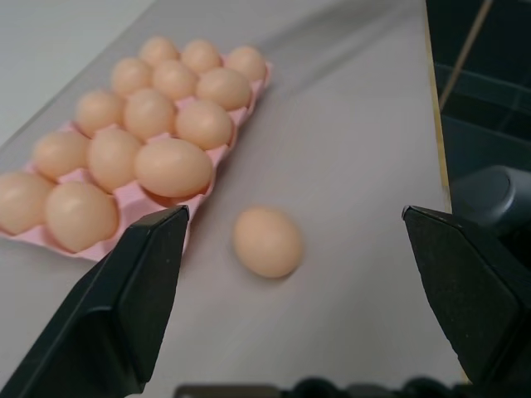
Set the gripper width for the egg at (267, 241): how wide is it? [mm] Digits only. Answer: 42
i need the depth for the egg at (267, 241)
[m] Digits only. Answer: 0.182
